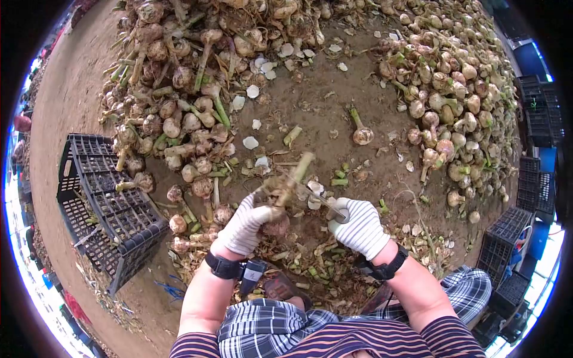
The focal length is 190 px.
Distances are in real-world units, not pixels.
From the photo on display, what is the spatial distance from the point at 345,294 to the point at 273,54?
0.735m

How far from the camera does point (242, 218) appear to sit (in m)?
0.263

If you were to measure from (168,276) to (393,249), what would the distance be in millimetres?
693

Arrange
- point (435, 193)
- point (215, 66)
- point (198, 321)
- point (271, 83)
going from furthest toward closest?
point (435, 193)
point (271, 83)
point (215, 66)
point (198, 321)

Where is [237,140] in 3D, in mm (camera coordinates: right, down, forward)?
(-126, -110, 440)

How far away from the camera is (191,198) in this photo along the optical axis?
457 millimetres

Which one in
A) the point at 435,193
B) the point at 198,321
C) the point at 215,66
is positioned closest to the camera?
the point at 198,321

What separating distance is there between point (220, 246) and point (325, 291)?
1.314 ft

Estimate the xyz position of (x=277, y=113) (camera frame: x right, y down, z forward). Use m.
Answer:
(-0.026, -0.171, 0.425)

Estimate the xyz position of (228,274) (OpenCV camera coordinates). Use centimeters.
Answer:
(-9.8, 14.7, 26.5)

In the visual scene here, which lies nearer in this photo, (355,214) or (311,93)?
(355,214)

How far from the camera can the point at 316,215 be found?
0.461 m

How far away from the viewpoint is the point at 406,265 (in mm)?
234

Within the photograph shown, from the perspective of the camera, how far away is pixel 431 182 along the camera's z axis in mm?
468

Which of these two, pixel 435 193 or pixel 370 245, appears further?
pixel 435 193

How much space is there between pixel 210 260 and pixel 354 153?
1.322 feet

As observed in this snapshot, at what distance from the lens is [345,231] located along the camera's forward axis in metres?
0.271

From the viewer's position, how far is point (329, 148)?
44.0 cm

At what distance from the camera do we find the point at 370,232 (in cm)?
26.6

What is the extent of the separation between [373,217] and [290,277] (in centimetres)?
33.7

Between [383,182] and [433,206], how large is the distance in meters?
0.241

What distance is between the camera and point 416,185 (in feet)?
1.518
